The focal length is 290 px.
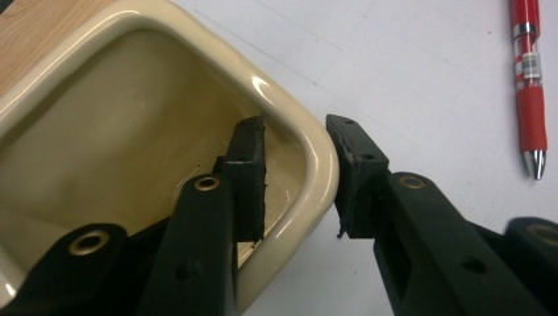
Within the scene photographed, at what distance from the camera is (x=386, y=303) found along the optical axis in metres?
0.158

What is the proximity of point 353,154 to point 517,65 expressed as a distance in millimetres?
168

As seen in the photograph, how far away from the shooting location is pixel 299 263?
0.165 m

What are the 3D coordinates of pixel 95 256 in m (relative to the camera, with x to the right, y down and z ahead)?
(-0.037, 0.019, 0.056)

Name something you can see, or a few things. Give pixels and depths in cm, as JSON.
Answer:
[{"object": "red pen", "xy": [528, 86], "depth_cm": 16.9}]

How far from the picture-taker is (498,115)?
175 mm

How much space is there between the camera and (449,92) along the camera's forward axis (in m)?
0.180

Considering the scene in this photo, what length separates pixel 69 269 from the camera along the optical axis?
0.176ft

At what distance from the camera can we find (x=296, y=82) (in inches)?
7.36

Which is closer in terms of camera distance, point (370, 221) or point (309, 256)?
point (370, 221)

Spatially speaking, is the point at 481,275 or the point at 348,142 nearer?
the point at 481,275

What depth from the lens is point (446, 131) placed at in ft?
0.575

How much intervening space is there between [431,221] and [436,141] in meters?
0.130

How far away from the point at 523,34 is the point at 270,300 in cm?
22.4

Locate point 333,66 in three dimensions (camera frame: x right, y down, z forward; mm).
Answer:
(36, -60, 188)

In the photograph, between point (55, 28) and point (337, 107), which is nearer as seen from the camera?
point (337, 107)

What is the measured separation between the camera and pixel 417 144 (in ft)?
0.573

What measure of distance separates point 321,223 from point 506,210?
0.351ft
